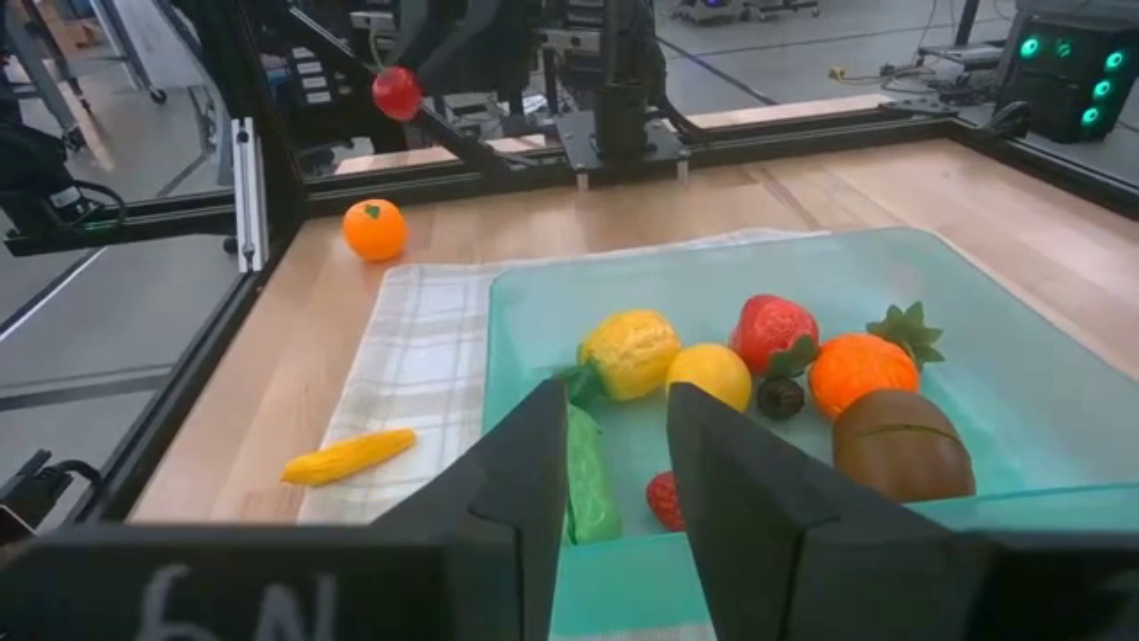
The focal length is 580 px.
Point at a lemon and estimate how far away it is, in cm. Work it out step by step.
Location: (627, 349)
Endpoints: (607, 317), (634, 398)
Size in the image = sqrt((634 - 607)^2 + (398 - 317)^2) = 85 px
True size: about 4.8 cm
Distance from the camera = focal length * true size / size in the image = 580 * 4.8 / 85 = 32.8 cm
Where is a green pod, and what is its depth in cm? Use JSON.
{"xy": [586, 470], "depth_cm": 25.6}
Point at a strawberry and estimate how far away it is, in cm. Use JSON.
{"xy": [775, 330], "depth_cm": 29.9}
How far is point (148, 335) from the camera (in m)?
2.009
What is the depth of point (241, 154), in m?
0.535
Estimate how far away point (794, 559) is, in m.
0.061
